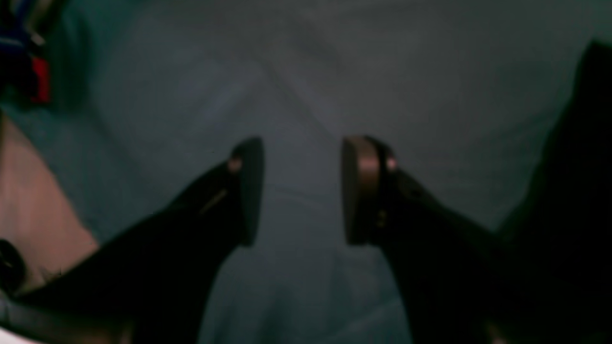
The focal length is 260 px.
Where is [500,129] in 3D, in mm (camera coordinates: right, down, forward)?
(137, -33, 186)

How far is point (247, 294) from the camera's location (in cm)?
26.2

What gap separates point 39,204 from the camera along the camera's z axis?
354 millimetres

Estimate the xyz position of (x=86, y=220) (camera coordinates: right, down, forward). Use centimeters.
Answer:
(-28.9, 5.8, 33.0)

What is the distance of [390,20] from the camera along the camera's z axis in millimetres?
203

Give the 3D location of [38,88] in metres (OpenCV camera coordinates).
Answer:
(-0.347, -0.110, 0.324)

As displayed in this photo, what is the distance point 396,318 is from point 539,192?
145 millimetres

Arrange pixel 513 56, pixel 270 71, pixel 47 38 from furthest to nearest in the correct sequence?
pixel 47 38, pixel 270 71, pixel 513 56

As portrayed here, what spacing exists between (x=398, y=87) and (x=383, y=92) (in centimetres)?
1.2

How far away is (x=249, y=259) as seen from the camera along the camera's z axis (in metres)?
0.26

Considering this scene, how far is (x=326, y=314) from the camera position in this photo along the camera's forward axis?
23.7 cm

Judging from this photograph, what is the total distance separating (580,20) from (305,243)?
10.11 inches

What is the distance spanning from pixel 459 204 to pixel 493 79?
94 millimetres

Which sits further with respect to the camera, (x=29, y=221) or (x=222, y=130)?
(x=29, y=221)

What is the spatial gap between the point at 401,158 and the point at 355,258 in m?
0.09

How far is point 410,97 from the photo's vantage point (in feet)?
0.67

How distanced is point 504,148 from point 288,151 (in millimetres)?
167

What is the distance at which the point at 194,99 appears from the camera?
0.858ft

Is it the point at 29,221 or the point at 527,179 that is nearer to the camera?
the point at 527,179

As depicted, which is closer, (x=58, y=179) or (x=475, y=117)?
(x=475, y=117)

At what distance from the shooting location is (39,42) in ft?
1.08

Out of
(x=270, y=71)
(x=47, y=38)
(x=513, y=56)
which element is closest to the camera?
(x=513, y=56)

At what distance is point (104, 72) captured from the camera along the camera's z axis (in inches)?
11.81
